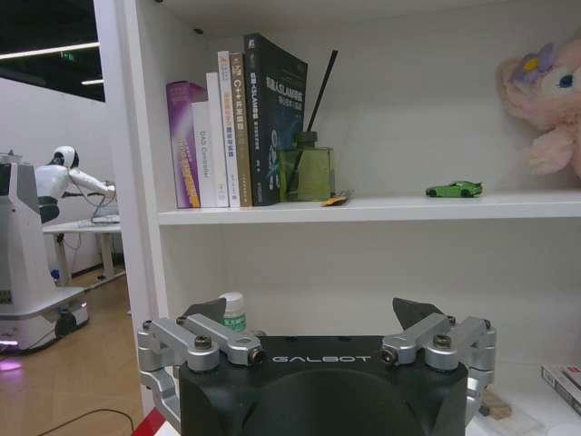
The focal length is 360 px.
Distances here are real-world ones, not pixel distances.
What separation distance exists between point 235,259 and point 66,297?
2.41 m

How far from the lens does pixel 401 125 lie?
0.68m

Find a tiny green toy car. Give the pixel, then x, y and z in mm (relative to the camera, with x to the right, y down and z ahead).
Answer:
(454, 190), at (249, -48, 546)

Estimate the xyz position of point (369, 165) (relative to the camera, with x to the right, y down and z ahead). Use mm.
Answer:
(152, -110, 705)

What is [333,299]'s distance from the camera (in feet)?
2.50

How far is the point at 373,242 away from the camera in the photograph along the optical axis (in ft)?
2.38

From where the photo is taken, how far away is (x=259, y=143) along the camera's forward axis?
0.55 meters

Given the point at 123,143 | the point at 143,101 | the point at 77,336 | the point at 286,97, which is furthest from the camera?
the point at 77,336

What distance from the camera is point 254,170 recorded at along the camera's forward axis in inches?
22.11

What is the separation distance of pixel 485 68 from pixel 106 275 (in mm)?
4120

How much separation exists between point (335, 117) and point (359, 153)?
0.09 m

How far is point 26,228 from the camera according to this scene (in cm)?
236.8

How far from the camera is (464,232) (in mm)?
687

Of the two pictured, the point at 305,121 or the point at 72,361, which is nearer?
the point at 305,121

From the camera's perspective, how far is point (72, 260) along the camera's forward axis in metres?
3.92

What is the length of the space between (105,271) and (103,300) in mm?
644

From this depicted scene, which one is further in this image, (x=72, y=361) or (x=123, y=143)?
(x=72, y=361)

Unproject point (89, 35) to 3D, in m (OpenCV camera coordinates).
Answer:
(-3.265, -2.997, 5.742)
